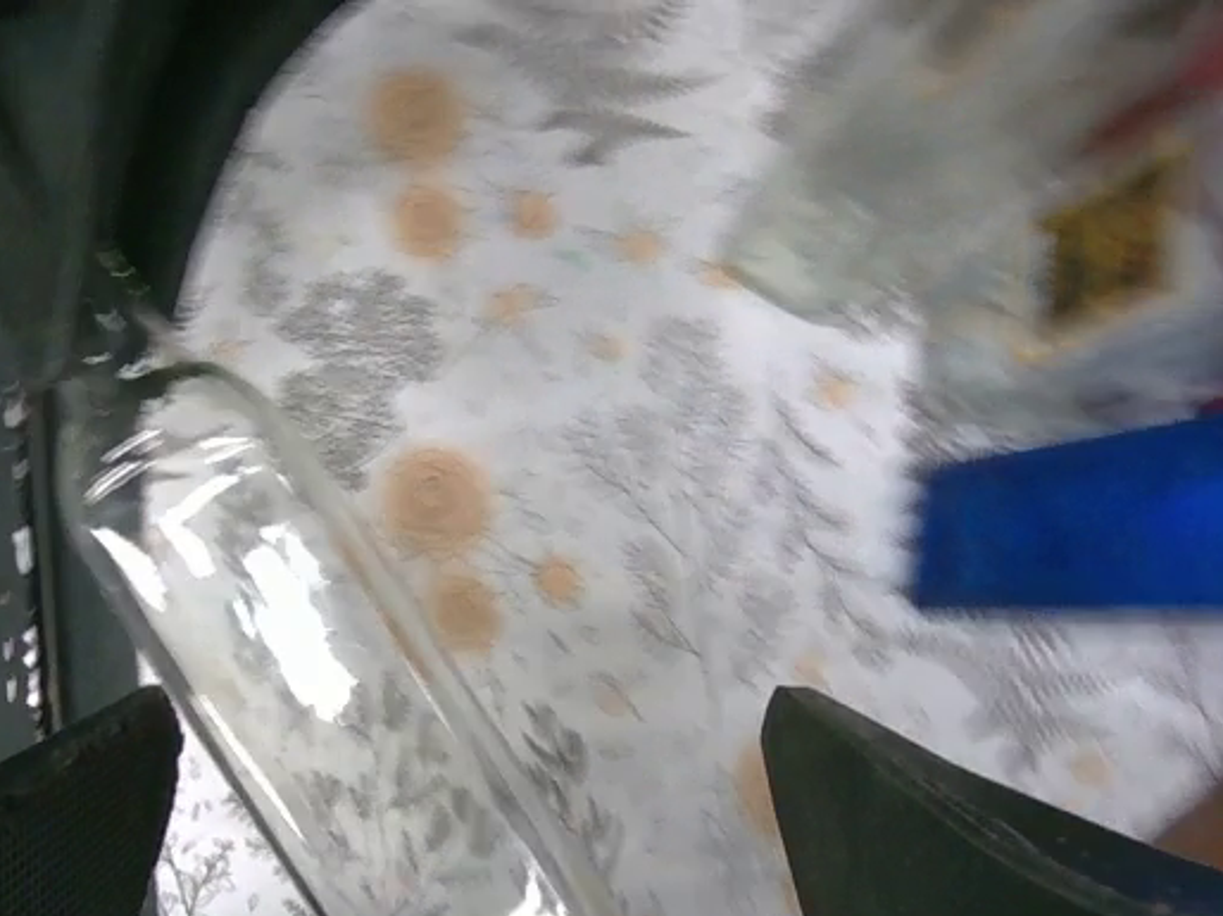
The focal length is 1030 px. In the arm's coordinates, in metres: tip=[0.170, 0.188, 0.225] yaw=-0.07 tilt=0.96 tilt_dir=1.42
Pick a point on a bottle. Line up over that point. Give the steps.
Bottle: at (446, 879)
Going straight down, the gripper lands at: (413, 683)
Gap right in the image: about 0.012 m
Gap up in the image: about -0.070 m
Image right, in the arm's axes = (cos(yaw), sin(yaw)) = (cos(-0.07), sin(-0.07)) = (0.998, -0.070)
Image up, in the arm's axes = (-sin(yaw), cos(yaw)) = (0.070, 0.998)
Move = gap right * image right + gap up * image up = 0.012 * (0.998, -0.070) + (-0.070) * (0.070, 0.998) = (0.007, -0.071) m
Target = tip + move = (0.170, 0.188) + (0.007, -0.071) = (0.177, 0.117) m
Distance to move = sqrt(0.007^2 + (-0.071)^2) = 0.071 m
Lined up to begin with (within 0.02 m)? 0.071 >= 0.02, so no
